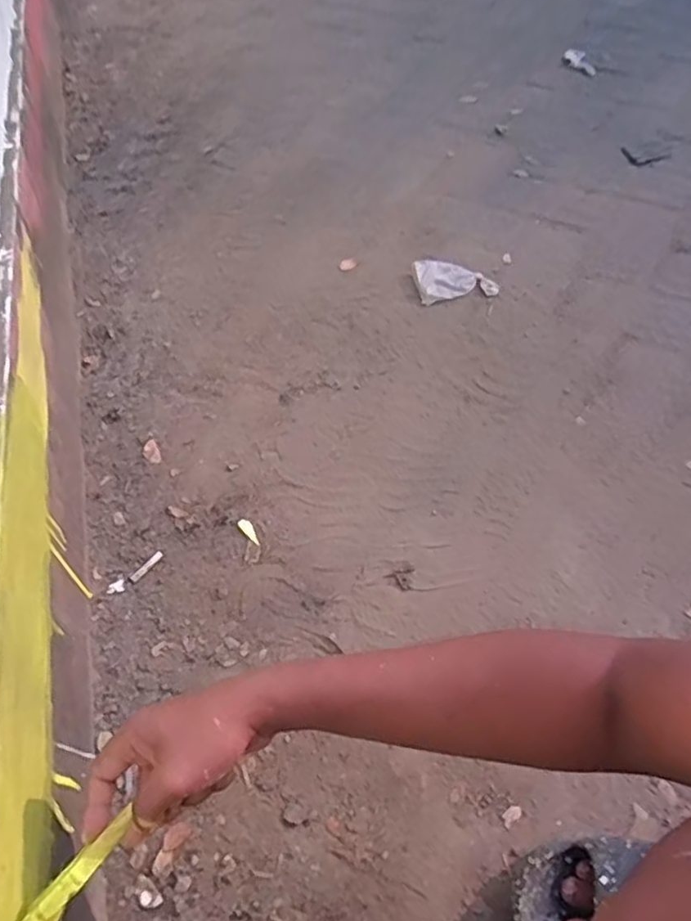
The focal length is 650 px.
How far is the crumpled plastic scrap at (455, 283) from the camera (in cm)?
103.3
